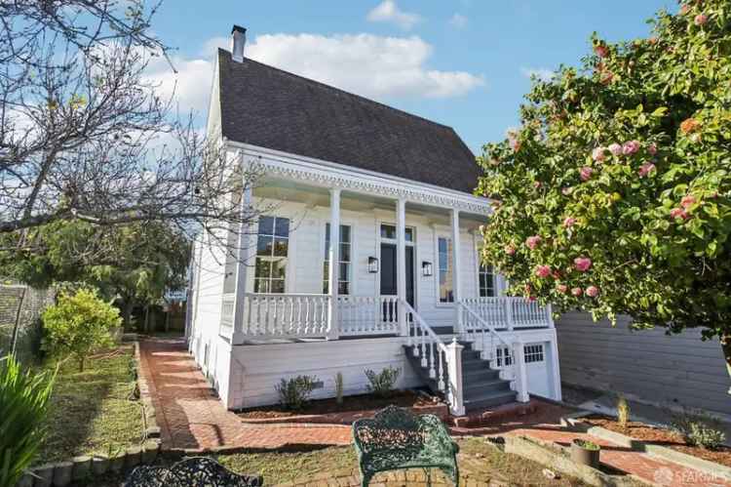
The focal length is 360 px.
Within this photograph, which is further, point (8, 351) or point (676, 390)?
point (676, 390)

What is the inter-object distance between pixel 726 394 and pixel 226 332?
10.5m

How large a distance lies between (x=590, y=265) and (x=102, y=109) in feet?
15.2

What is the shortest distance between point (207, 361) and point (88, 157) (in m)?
5.80

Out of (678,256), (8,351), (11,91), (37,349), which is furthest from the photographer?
(37,349)

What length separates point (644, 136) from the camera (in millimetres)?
2973

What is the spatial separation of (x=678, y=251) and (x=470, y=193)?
7764 mm

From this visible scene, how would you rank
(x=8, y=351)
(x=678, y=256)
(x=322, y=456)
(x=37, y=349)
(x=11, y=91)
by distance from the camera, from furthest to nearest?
(x=37, y=349) → (x=8, y=351) → (x=322, y=456) → (x=11, y=91) → (x=678, y=256)

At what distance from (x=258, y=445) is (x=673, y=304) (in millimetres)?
4562

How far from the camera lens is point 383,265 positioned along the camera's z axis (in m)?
9.60

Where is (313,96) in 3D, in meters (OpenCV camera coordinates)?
(-1.45, -4.11, 9.99)

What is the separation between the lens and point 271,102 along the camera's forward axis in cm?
873

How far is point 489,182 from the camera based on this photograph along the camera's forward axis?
4.38 m

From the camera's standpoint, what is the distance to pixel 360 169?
25.5ft

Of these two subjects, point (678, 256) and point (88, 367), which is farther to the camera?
point (88, 367)

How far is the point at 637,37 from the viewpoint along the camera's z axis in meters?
3.71

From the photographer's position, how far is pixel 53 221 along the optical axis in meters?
3.26

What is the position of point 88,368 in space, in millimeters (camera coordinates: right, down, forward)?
(-6152, 2768, 7945)

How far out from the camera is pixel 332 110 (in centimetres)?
999

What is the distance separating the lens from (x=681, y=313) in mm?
3211

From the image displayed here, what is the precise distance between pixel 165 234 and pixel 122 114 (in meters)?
1.85

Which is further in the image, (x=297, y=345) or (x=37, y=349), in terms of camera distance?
(x=37, y=349)

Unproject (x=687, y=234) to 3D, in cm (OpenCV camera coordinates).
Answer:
(207, -6, 230)
